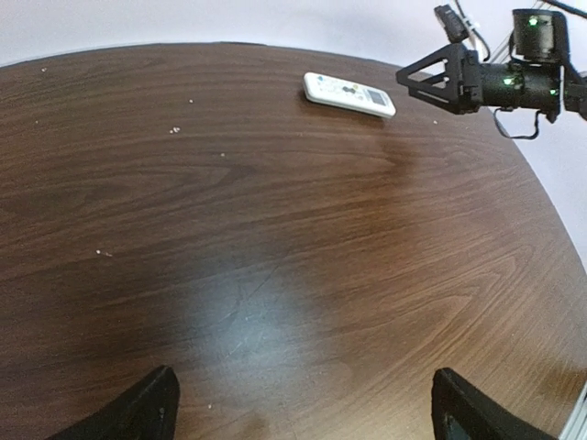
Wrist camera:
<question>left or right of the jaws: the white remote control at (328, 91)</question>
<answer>right</answer>
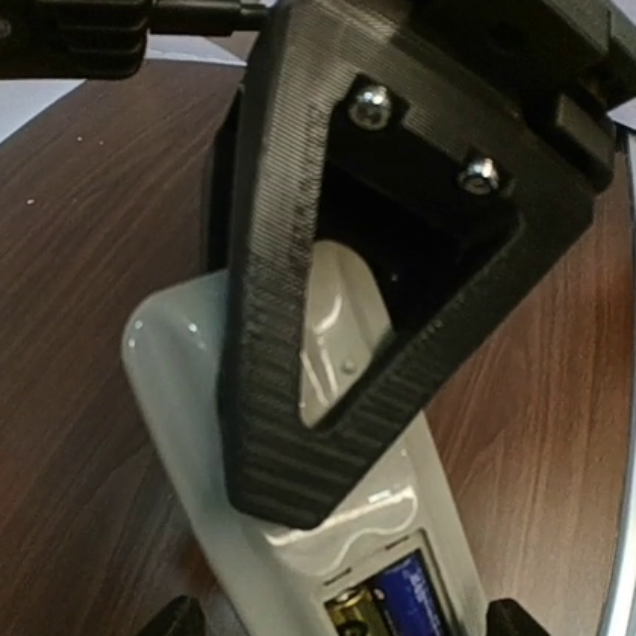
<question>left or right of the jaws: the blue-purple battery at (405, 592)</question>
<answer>right</answer>
